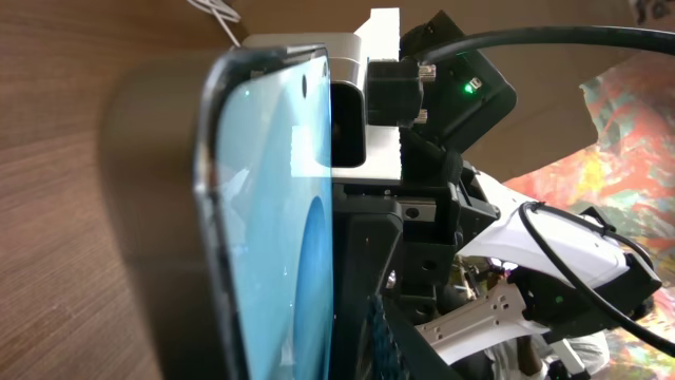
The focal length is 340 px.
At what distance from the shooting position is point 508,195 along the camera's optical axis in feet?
0.906

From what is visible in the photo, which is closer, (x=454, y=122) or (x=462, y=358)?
(x=454, y=122)

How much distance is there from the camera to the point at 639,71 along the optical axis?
6.877 ft

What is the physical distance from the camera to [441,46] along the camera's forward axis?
16.7 centimetres

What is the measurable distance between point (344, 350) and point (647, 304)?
35.9cm

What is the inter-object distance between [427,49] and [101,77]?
448mm

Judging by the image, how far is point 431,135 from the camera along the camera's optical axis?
19.8cm

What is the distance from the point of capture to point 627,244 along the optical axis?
322mm

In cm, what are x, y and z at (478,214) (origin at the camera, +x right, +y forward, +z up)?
(9.5, 23.1, -1.6)

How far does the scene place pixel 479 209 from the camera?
0.762ft

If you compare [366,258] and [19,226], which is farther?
[19,226]

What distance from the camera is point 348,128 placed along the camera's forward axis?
0.363 feet

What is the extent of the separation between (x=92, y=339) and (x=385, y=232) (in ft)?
1.052

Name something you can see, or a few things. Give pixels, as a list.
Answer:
- screen (273, 211)

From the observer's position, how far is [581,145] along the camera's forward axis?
33.38 inches

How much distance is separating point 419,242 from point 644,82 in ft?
9.153

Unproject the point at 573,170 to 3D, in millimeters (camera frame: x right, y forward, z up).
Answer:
(1626, 2351, 142)

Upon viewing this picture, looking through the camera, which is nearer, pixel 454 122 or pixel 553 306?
pixel 454 122
